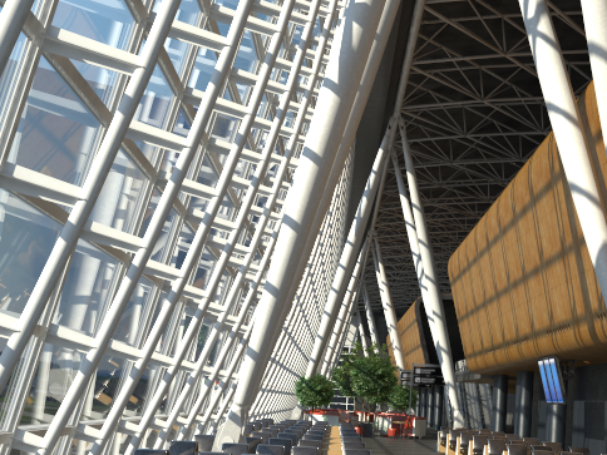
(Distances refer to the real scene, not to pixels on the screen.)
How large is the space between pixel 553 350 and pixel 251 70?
518 inches

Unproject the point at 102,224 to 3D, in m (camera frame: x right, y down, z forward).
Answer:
(-2.03, -0.01, 11.53)

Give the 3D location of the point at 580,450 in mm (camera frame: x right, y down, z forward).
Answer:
(5885, 4721, 22849)

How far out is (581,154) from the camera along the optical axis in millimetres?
21024

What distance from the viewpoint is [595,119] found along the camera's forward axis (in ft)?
69.2

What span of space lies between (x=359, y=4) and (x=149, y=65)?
964 cm

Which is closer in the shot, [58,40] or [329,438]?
[58,40]

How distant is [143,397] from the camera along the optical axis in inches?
728

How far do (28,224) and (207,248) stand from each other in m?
10.5

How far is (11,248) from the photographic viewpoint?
988 centimetres

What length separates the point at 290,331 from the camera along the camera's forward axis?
38204 mm

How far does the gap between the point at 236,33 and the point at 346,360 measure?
136 ft

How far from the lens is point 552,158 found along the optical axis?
82.3ft

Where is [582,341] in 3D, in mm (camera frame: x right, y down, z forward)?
(6479, 2621, 25221)

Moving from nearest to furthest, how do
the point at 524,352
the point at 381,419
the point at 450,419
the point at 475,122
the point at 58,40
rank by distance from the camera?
the point at 58,40 → the point at 524,352 → the point at 381,419 → the point at 450,419 → the point at 475,122

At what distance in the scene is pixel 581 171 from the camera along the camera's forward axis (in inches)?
824

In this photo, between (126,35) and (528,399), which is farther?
(528,399)

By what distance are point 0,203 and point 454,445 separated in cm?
2709

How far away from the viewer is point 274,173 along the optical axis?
27.4 metres

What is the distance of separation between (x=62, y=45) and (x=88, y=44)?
7.9 inches

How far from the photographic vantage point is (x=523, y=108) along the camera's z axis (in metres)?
59.6

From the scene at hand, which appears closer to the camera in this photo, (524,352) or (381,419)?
(524,352)

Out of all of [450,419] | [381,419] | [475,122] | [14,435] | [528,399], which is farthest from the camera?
[475,122]
